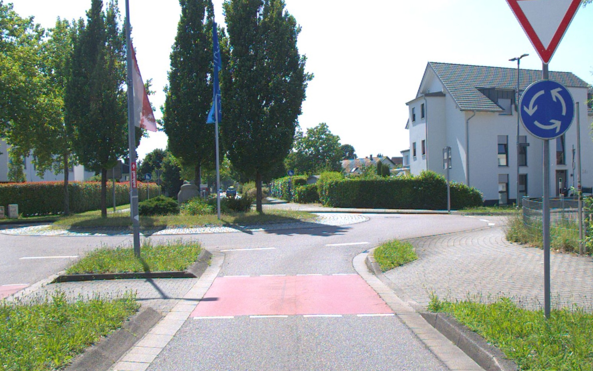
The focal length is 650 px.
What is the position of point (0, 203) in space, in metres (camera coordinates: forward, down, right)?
(48.67, 1.28, -22.22)

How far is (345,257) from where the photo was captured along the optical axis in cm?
1556

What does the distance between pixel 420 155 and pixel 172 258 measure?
42.0 meters

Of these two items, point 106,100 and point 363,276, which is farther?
point 106,100

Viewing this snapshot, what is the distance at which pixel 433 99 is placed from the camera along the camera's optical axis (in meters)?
51.4

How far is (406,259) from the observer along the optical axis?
531 inches

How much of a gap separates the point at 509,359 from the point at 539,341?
1.13ft

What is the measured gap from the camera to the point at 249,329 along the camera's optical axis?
7436 mm

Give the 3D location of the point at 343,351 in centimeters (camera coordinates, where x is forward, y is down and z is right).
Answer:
(642, 158, 47)

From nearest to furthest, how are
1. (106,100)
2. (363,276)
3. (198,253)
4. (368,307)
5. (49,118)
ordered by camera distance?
1. (368,307)
2. (363,276)
3. (198,253)
4. (106,100)
5. (49,118)

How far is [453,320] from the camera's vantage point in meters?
7.21

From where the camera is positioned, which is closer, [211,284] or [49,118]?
[211,284]

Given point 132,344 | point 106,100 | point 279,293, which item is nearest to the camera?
point 132,344

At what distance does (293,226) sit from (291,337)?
56.5 feet

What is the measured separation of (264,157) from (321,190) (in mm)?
26634

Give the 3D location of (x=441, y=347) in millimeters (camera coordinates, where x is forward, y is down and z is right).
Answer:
(6469, 1545, 1454)

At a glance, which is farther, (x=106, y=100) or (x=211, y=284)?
(x=106, y=100)

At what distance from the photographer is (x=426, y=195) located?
43.5 m

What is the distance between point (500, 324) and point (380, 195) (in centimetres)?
3863

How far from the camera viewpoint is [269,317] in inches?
318

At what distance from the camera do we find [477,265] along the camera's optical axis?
12.4 meters

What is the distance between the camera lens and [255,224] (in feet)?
83.3

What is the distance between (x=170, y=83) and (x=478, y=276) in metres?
26.1
